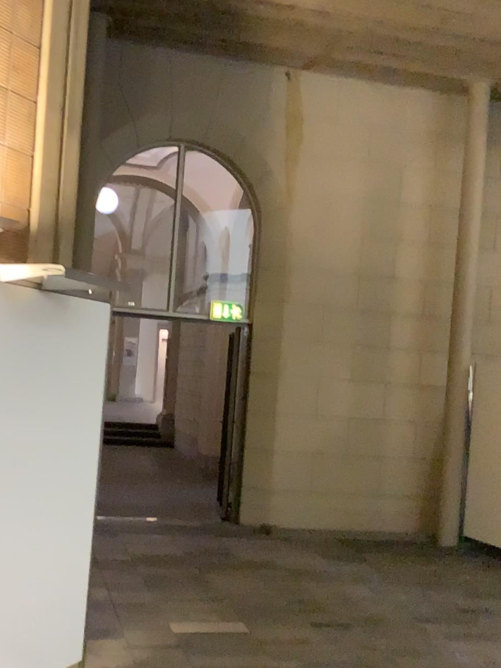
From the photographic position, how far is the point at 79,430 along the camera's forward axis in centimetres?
396

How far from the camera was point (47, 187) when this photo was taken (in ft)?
13.3

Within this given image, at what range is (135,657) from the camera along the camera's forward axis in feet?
14.6

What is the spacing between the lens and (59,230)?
4139mm

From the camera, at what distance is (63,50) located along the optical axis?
4030 mm

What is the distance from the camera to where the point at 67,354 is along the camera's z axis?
12.7 feet

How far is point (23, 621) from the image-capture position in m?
3.72
